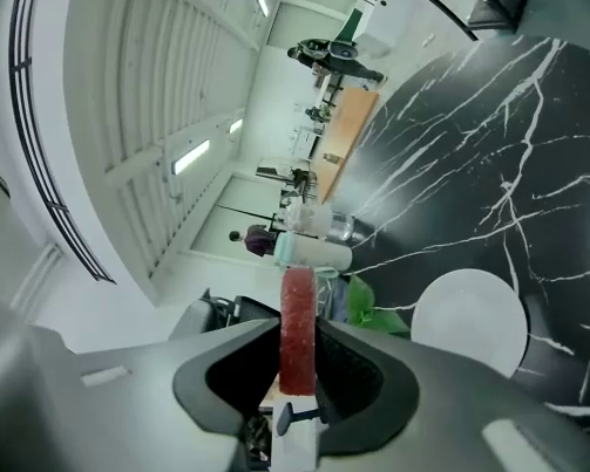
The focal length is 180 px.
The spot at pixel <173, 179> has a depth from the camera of 291 centimeters.
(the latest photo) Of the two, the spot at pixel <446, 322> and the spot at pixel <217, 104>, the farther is the spot at pixel <217, 104>.
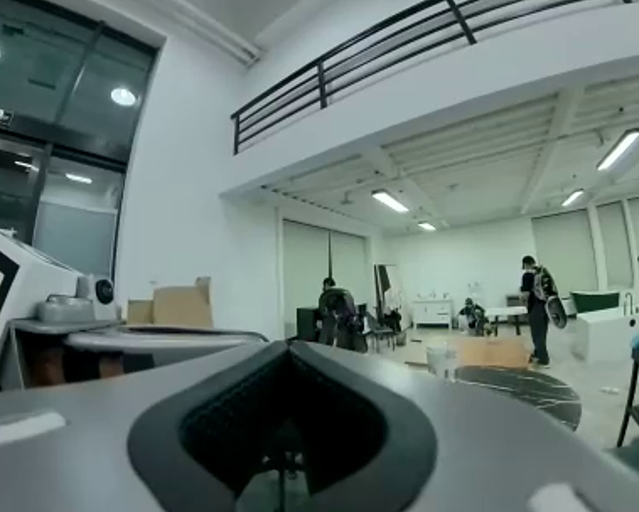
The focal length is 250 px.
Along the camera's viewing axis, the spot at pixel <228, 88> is 371 centimeters out.
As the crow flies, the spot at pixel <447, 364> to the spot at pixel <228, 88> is 483 centimeters.
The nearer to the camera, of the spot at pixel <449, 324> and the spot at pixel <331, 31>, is the spot at pixel <331, 31>.
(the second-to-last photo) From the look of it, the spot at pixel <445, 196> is 23 centimeters from the camera.
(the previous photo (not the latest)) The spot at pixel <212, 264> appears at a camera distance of 365 centimeters.
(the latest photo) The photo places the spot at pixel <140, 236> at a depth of 266 centimeters.
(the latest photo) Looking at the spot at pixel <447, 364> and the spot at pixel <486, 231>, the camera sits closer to the spot at pixel <447, 364>.
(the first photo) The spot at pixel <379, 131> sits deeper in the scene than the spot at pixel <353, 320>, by 10 centimeters.
